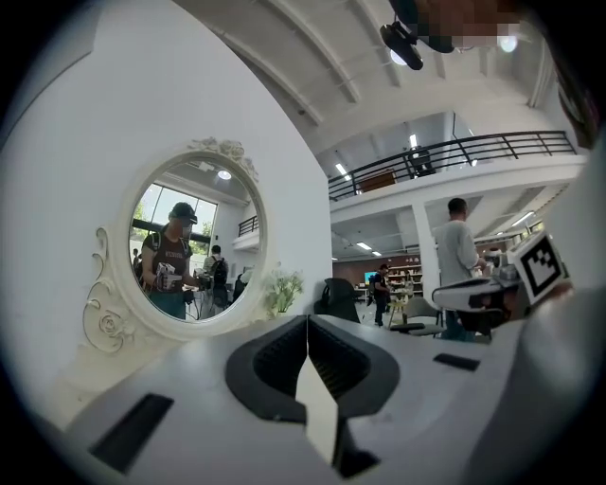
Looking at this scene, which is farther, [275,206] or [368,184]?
[368,184]

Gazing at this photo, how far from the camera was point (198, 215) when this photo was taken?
0.409m

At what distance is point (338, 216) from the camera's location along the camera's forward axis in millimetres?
3294

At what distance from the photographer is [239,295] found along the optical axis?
477mm

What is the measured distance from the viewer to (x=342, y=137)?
370.5 cm

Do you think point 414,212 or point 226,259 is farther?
point 414,212

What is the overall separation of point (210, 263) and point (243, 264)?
12.5 cm

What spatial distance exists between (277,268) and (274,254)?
6.2 cm

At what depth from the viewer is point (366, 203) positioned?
2.865 meters

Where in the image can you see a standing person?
[457, 255]

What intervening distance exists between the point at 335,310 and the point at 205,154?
0.985 meters

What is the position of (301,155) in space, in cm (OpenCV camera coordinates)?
(-2.3, -65.4, 97.1)

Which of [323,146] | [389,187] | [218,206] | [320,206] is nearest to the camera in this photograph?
[218,206]

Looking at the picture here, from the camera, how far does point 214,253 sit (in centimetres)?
44.4

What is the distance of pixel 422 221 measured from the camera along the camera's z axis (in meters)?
2.030

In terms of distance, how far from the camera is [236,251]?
20.04 inches

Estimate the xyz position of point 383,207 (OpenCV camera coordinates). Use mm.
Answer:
(1584, -704, 2601)

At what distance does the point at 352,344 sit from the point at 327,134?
5.381 meters
